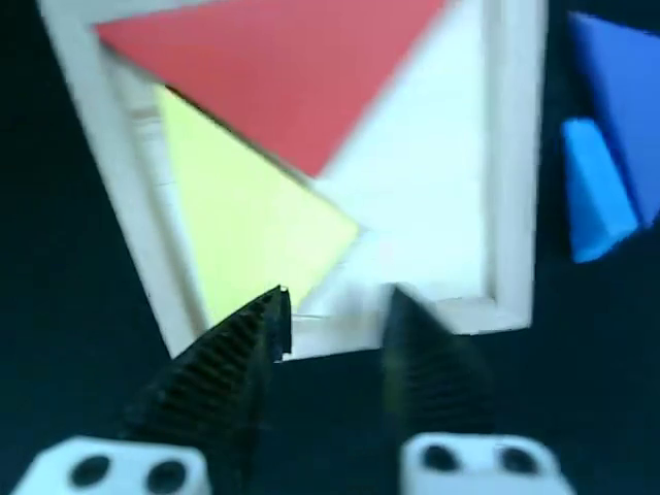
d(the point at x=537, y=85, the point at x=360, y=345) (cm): 10.5
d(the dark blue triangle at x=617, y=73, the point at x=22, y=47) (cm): 16.5
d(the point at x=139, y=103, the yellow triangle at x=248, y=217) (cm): 4.5
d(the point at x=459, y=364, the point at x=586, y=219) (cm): 7.9
